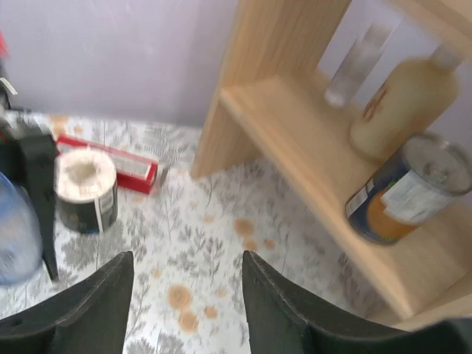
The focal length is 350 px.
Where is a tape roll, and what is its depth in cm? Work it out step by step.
Location: (85, 180)
Endpoints: (84, 149), (87, 232)
Span in pixels = √((87 - 84)² + (232 - 149)²) = 83 px
Real span ≈ 13.0 cm
Depth = focal length × real span / span in pixels = 350 × 13.0 / 83 = 54.8 cm
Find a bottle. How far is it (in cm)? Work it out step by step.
Location: (420, 88)
Endpoints: (385, 81), (429, 124)
Span in pixels = √((429 - 385)² + (124 - 81)²) = 62 px
Real span ≈ 7.3 cm
Depth = focal length × real span / span in pixels = 350 × 7.3 / 62 = 41.2 cm
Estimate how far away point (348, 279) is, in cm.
61.8
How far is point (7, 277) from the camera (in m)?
0.253
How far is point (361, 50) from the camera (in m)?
0.459
